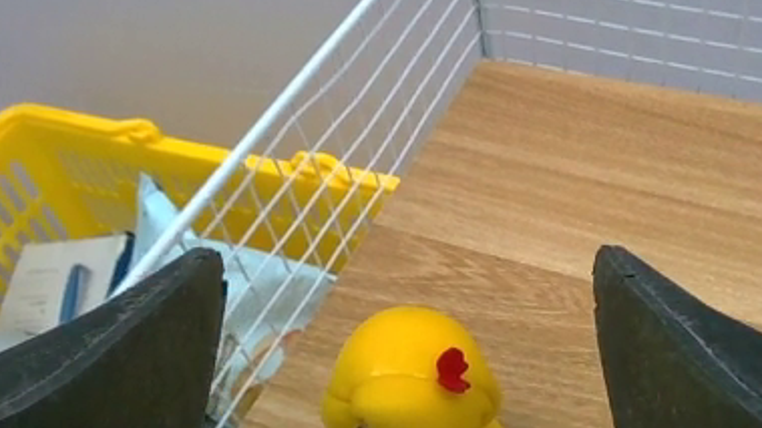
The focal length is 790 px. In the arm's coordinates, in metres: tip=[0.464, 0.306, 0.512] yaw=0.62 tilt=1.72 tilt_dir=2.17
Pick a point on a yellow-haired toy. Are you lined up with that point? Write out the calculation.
Yellow-haired toy: pixel (413, 394)
Spot straight below the gripper: (425, 341)
Error right in the image ≈ -0.002 m
Error up in the image ≈ -0.012 m
Image right, in the arm's axes = (cos(yaw), sin(yaw)) = (cos(0.62), sin(0.62)) = (0.814, 0.581)
Image up, in the arm's axes = (-sin(yaw), cos(yaw)) = (-0.581, 0.814)
Move = error right × image right + error up × image up = -0.002 × (0.814, 0.581) + (-0.012) × (-0.581, 0.814) = (0.005, -0.011) m
Goal = tip + move = (0.464, 0.306) + (0.005, -0.011) = (0.469, 0.295) m
Length of the move = √(0.005² + (-0.011)²) = 0.012 m
Lined up (within 0.02 m)? 0.012 < 0.02, so yes
